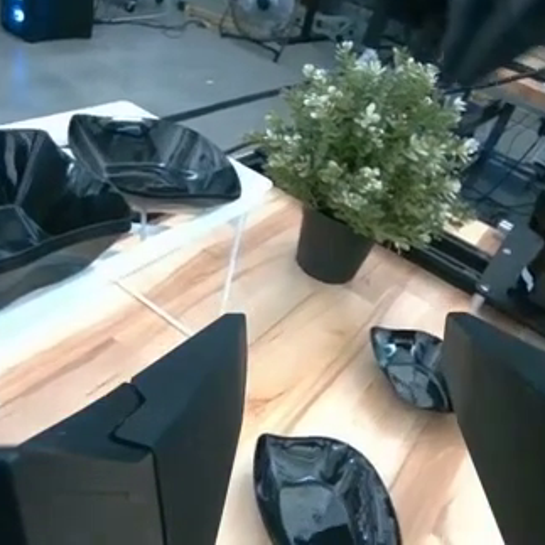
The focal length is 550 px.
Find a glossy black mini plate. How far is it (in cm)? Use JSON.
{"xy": [319, 486], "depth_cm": 33.5}
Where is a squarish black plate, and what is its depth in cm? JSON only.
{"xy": [172, 172], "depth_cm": 31.1}
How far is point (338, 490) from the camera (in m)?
0.335
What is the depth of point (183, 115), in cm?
282.8
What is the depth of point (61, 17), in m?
3.199
